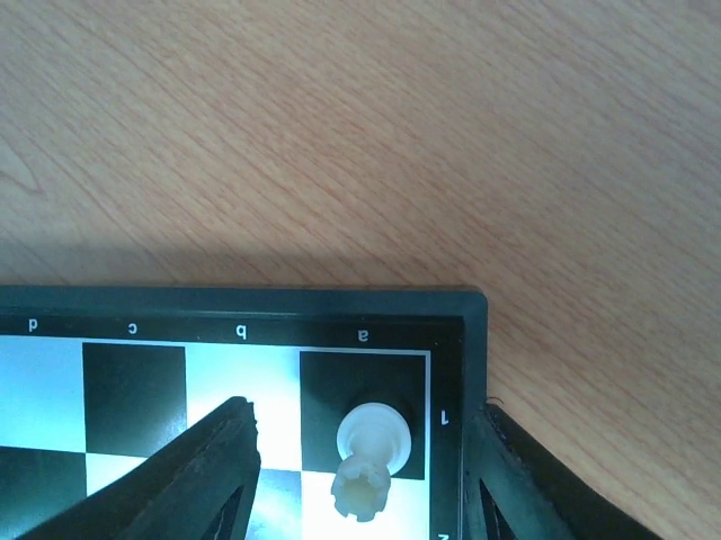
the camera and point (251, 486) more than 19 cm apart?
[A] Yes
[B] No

B

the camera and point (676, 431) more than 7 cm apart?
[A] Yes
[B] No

A

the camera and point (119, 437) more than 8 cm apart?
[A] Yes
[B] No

A

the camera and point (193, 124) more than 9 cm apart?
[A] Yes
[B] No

A

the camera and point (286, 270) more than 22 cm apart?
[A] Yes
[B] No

B

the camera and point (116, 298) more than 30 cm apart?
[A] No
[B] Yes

A

